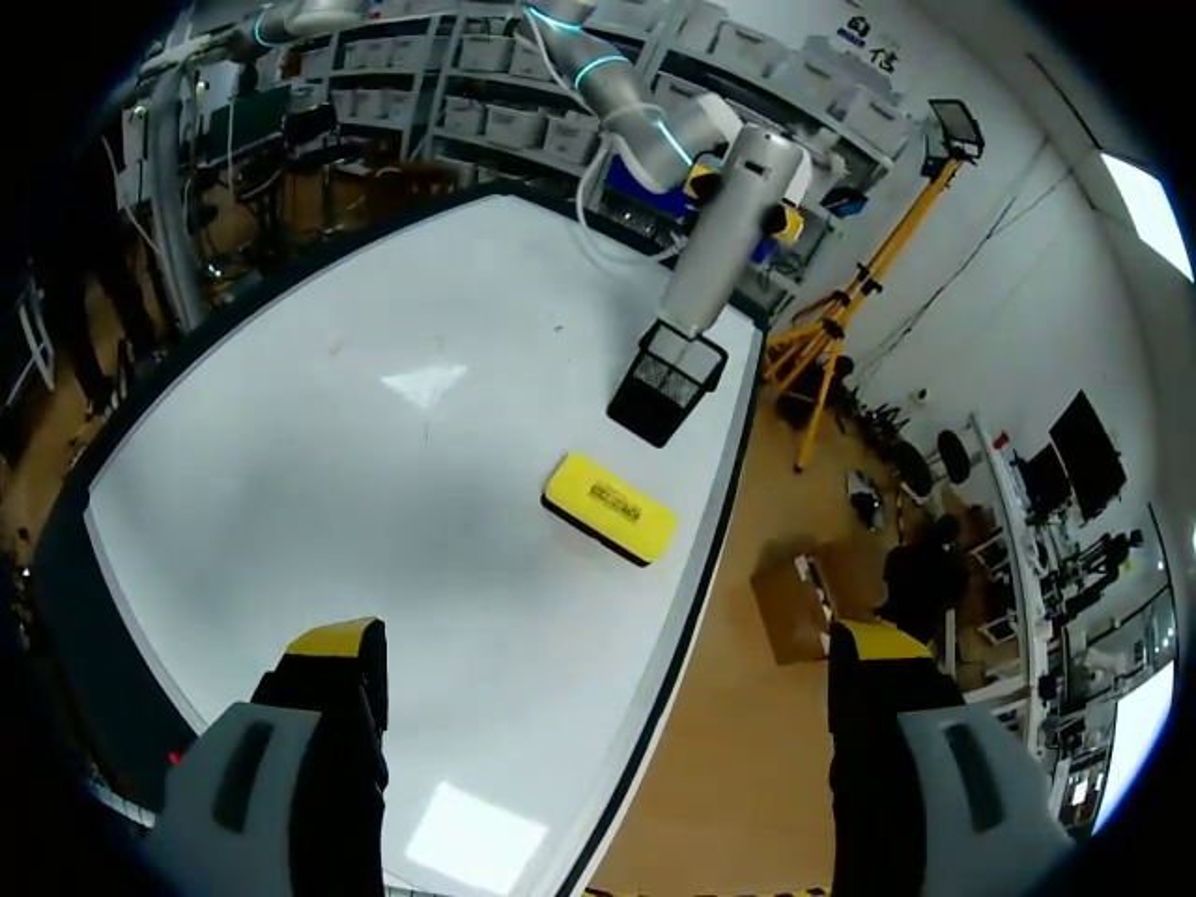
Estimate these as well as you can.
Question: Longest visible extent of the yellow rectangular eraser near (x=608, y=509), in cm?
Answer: 11.0

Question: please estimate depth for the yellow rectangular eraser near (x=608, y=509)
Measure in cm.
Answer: 31.7

